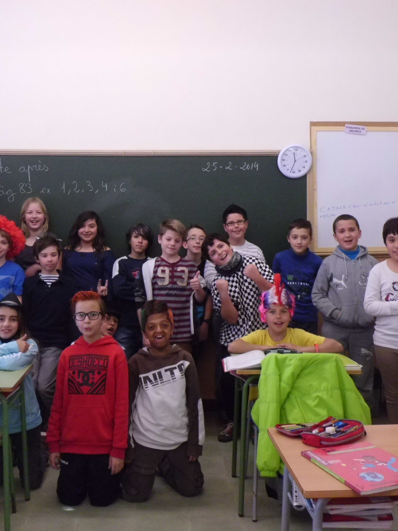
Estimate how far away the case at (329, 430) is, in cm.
199.7
